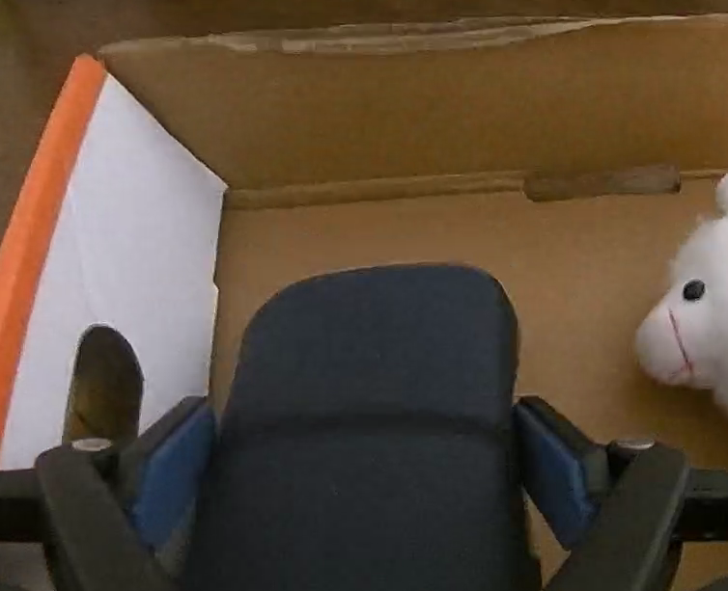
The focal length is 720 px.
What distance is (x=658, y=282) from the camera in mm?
220

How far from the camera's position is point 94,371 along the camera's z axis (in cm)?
16.2

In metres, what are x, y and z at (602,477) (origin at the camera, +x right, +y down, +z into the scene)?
(0.037, 0.029, 0.106)

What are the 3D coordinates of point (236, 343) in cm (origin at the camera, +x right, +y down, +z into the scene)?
(-3.9, 1.5, 21.7)

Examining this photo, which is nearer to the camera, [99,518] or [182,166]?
[99,518]

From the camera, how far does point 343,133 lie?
22.6 centimetres

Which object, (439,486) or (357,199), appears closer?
(439,486)

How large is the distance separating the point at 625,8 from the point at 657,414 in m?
0.224

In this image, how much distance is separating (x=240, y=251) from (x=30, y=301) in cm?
9.5

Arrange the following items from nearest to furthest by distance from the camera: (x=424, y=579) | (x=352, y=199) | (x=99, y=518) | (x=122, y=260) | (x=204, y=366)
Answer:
(x=99, y=518) < (x=424, y=579) < (x=122, y=260) < (x=204, y=366) < (x=352, y=199)

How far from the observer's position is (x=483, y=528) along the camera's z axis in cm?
12.4

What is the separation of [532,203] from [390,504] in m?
0.144

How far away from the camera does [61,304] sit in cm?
15.7

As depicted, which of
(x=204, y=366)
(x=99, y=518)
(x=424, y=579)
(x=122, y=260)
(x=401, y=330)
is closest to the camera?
(x=99, y=518)

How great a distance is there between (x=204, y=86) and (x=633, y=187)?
150 millimetres

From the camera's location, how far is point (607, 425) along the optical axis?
191mm

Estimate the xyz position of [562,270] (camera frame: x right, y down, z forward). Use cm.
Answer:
(6.3, -0.7, 22.5)

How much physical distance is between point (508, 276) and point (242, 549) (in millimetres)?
132

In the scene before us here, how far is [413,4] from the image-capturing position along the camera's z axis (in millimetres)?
332

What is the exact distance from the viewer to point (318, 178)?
24.2 centimetres

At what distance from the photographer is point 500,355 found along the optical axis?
0.154 metres

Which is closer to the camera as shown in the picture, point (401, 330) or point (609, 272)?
point (401, 330)

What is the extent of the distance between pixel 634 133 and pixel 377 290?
0.391 ft
